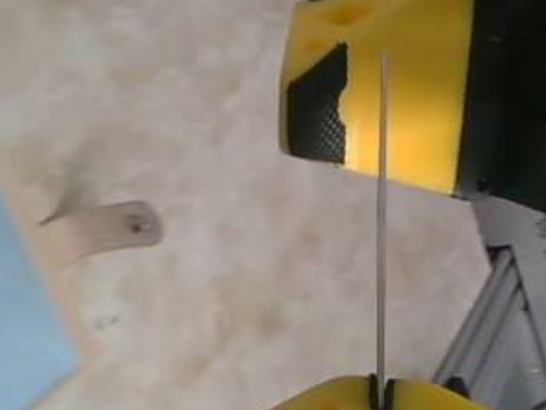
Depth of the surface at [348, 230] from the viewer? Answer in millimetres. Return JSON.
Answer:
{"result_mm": 518}
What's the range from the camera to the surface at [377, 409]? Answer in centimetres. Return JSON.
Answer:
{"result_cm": 8.2}
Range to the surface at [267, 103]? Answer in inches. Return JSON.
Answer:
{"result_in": 18.2}
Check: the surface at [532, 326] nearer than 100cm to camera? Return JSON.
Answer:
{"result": true}
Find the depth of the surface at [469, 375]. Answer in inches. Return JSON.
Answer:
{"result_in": 25.3}
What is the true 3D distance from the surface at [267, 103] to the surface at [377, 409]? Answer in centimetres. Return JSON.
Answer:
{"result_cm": 39.0}
